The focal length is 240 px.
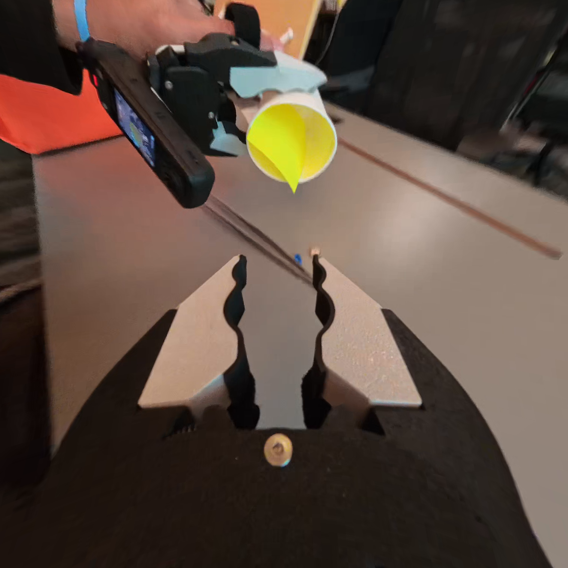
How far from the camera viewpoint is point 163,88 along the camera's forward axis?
0.185m

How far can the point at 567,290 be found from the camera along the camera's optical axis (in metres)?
0.302

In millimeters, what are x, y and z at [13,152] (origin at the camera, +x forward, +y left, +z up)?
(1984, 2240, 1084)

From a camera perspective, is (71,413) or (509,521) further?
(71,413)

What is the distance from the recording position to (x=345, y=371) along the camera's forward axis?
7.0 centimetres

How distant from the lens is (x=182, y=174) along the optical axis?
0.571 ft

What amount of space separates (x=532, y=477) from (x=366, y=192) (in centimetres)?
39.7

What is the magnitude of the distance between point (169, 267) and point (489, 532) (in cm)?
32.9

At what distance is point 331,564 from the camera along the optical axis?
37 mm

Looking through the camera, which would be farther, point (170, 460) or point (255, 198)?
point (255, 198)

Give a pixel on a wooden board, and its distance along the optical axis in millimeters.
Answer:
[275, 23], 434 millimeters

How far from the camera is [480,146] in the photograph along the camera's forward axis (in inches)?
21.60

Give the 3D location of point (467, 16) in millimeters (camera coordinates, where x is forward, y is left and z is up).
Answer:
(668, -507, 738)

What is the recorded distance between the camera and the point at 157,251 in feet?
1.070

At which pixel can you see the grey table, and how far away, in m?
(415,322), 0.267 m

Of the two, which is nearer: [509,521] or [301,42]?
[509,521]

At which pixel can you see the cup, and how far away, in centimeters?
[318,141], 26.7 centimeters

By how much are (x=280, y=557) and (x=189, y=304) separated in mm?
77

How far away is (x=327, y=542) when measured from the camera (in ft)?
0.127

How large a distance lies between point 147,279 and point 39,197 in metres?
0.290

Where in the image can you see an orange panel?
[41, 113]
